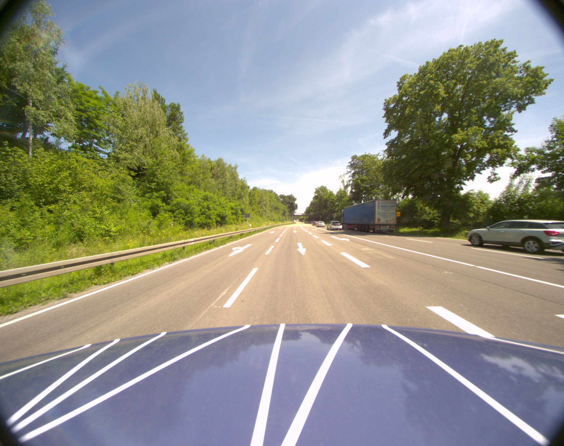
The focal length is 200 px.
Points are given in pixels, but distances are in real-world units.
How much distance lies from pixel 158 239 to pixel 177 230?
14.0ft

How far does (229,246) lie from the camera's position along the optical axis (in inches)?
573

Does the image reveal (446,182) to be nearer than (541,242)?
No

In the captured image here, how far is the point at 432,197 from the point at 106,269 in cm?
2715

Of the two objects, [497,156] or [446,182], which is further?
[446,182]

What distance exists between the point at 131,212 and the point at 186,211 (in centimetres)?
479

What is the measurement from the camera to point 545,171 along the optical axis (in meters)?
15.8

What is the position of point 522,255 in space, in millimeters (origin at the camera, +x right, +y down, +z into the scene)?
(10954, 1364, 9074)

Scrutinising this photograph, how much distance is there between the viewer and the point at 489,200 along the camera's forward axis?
72.8 ft

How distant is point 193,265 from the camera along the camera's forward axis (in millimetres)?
8189

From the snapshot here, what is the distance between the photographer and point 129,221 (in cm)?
1398

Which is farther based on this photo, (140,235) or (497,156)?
(497,156)

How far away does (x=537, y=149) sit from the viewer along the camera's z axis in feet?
52.5

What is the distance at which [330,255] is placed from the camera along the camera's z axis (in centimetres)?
954

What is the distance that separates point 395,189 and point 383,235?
7.49m

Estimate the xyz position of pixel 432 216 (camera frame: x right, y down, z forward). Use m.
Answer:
(20.05, -1.19, 26.54)

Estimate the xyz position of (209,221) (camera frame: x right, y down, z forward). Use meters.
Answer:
(-8.28, -0.43, 22.38)

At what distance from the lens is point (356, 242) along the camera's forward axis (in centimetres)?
1460

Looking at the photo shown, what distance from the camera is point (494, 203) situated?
22364mm

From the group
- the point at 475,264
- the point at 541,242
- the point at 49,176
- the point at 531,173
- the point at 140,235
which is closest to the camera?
the point at 475,264

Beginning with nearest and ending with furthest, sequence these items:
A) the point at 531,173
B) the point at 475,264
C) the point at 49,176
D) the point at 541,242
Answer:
the point at 475,264 < the point at 541,242 < the point at 49,176 < the point at 531,173

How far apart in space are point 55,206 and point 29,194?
3.91ft

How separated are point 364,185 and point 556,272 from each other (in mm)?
42928
